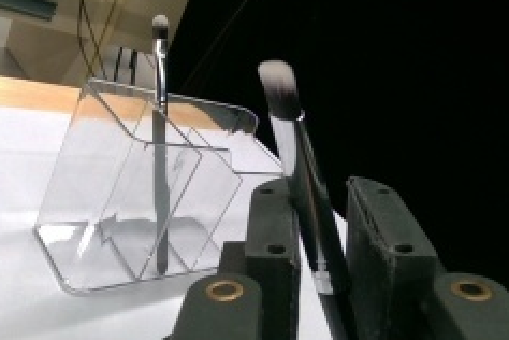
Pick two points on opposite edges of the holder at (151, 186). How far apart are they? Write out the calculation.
True size ~ 11.5 cm
Edges: (142, 280), (177, 96)
Size in the image = sqrt((177 - 142)**2 + (280 - 96)**2) = 187 px
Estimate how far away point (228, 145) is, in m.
0.34
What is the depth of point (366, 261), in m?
0.08
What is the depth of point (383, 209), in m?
0.09
